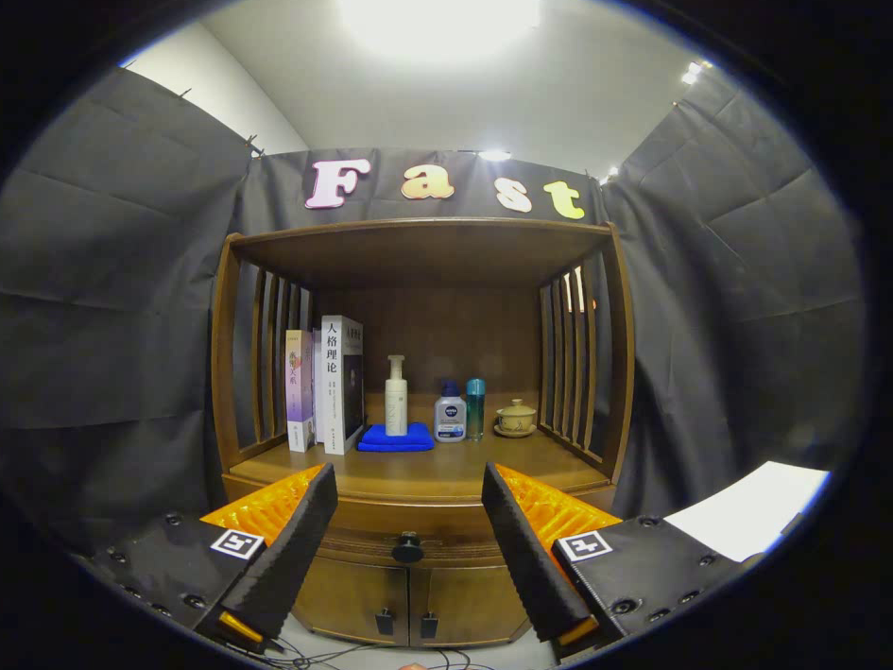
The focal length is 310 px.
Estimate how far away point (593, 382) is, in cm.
42.1
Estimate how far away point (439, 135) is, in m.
1.948
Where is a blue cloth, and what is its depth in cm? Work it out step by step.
Pixel: (417, 440)
Edges: (362, 437), (431, 437)
Size in the image = 431 − 362 = 69 px
Actual size ≈ 12.2 cm
Distance = focal length × actual size ÷ size in the image = 310 × 12.2 ÷ 69 = 54.8 cm
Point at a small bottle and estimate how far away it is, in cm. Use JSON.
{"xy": [451, 407], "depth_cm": 56.6}
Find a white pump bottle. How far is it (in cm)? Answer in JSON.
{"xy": [396, 384], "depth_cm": 57.9}
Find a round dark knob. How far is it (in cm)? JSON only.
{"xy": [408, 552], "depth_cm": 27.8}
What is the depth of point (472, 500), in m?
0.315
